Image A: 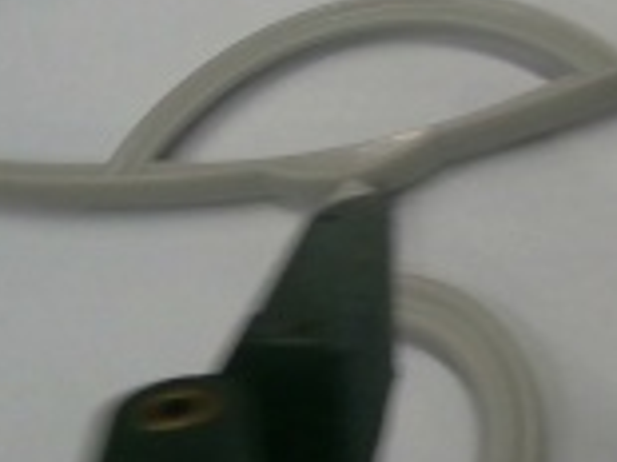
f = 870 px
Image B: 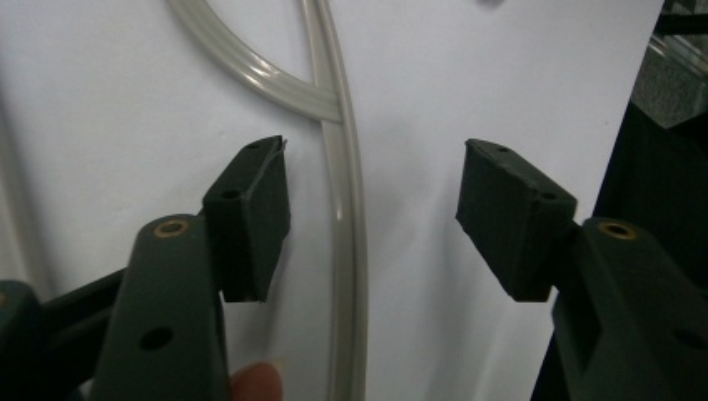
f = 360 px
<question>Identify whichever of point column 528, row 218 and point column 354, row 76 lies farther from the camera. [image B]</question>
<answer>point column 354, row 76</answer>
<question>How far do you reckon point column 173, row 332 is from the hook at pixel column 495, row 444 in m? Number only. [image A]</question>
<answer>0.076</answer>
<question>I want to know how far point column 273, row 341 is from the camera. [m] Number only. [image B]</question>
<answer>0.103</answer>
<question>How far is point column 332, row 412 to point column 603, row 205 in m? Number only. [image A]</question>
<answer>0.111</answer>
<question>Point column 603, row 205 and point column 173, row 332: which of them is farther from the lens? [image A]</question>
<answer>point column 173, row 332</answer>
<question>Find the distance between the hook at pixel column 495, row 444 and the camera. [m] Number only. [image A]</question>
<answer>0.157</answer>
